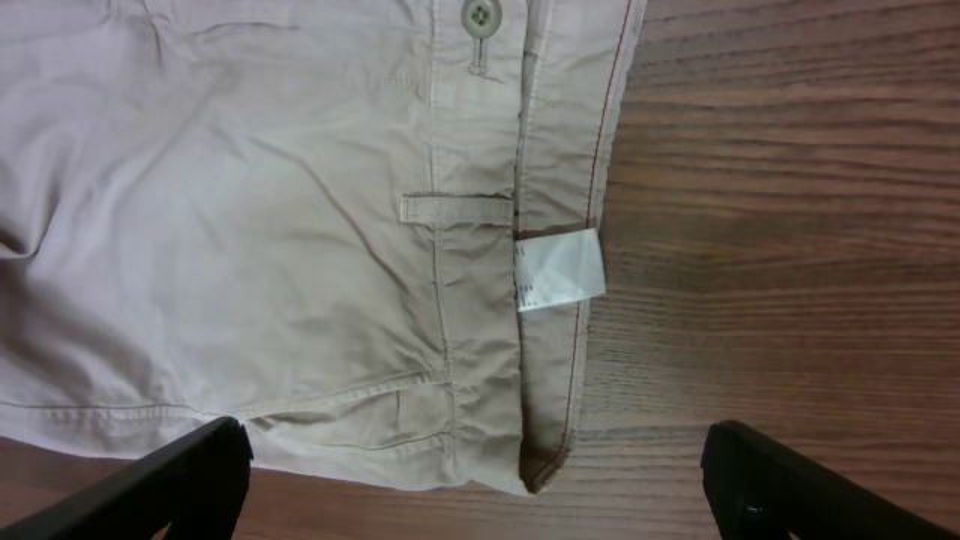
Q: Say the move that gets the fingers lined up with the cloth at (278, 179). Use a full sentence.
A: In the wrist camera view, aligning the jaws with the cloth takes a move of 10.9 cm to the left and 0.5 cm up.
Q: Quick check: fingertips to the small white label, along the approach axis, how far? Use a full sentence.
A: In the gripper's forward direction, the gap from the tips to the small white label measures 15.1 cm.
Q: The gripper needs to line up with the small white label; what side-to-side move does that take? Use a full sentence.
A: Taken left-right from the claw, the small white label is located 4.0 cm to the right.
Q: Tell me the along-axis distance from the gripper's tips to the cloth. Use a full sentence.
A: The fingertips would come level with the cloth after a forward move of 18.8 cm.
